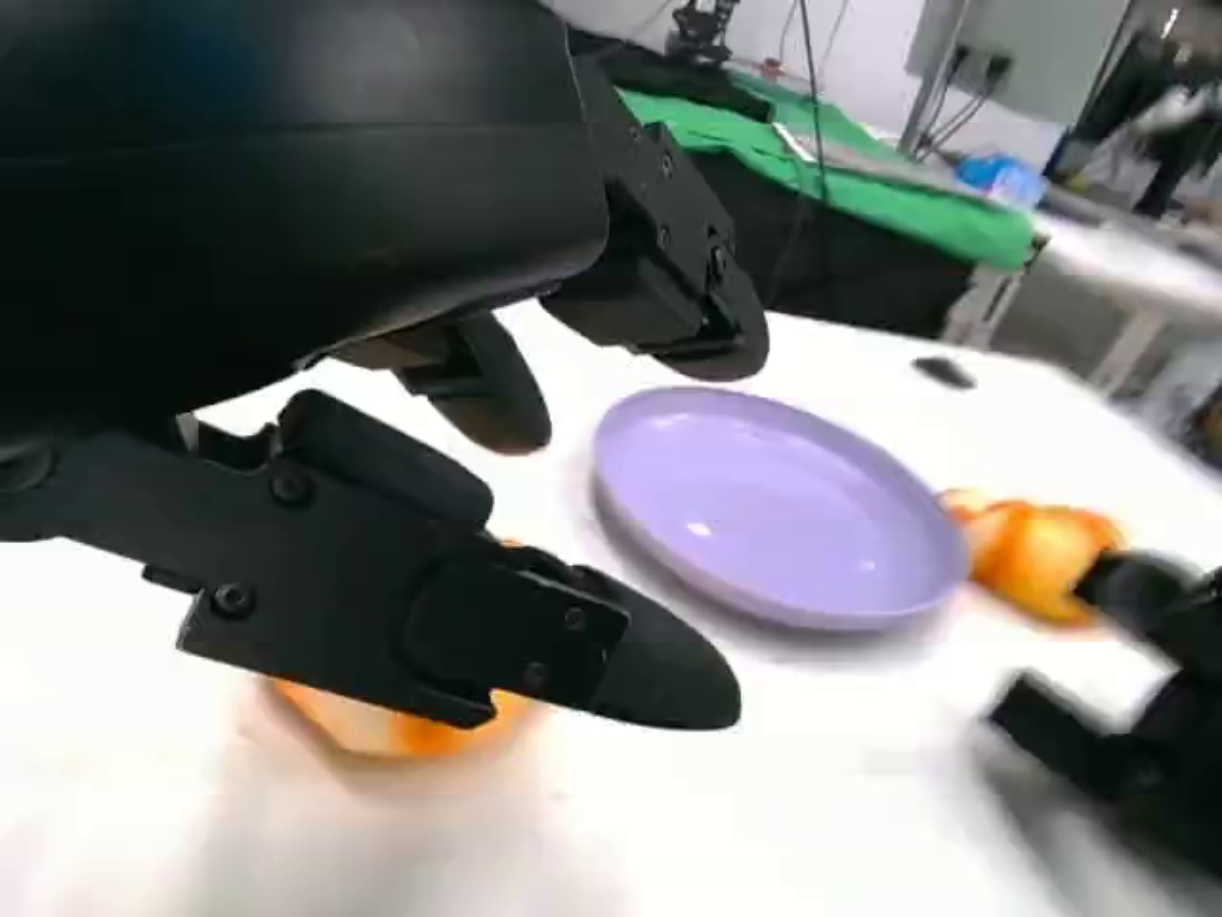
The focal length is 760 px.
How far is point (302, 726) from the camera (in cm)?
24.3
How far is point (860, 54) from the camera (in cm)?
197.2
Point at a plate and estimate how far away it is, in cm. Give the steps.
Pixel: (783, 514)
Endpoints: (596, 440), (958, 585)
Apparent span = √((958 − 596)² + (585 − 440)²) = 390 px
Real span ≈ 19.4 cm
Depth = focal length × real span ÷ apparent span = 760 × 19.4 ÷ 390 = 37.8 cm
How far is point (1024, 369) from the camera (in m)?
0.756
